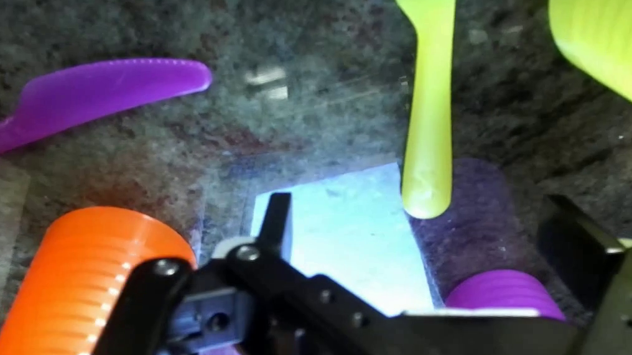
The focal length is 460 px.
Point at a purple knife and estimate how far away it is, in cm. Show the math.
Pixel: (101, 91)
Endpoints: (48, 74), (67, 128)
Size in the image = √((67 - 48)² + (128 - 74)²) = 57 px
True size ≈ 2.3 cm
Depth = focal length · true size / size in the image = 460 · 2.3 / 57 = 18.6 cm
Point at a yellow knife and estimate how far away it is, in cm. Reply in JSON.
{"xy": [433, 76], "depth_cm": 17.6}
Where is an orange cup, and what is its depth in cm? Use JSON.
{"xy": [85, 284], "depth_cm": 18.9}
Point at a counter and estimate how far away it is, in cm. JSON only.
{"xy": [298, 17], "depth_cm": 16.5}
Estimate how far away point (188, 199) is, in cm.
21.5
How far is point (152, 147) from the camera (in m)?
0.20
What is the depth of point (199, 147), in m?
0.20
